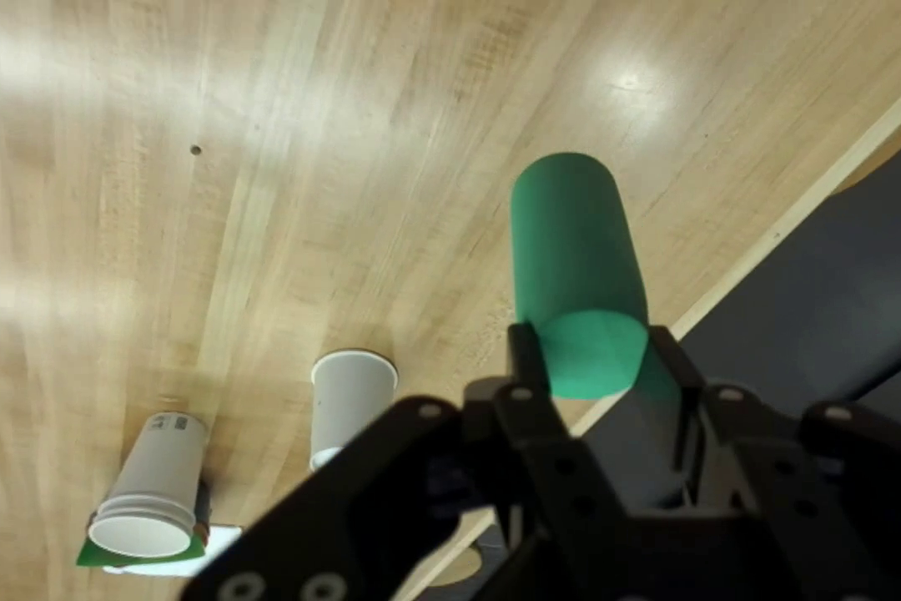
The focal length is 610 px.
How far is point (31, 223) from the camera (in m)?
0.43
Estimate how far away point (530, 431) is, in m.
0.11
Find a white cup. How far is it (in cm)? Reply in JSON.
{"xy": [142, 524], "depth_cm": 51.7}
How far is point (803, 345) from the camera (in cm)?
208.0
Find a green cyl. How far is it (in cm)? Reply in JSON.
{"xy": [579, 286], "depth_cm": 16.2}
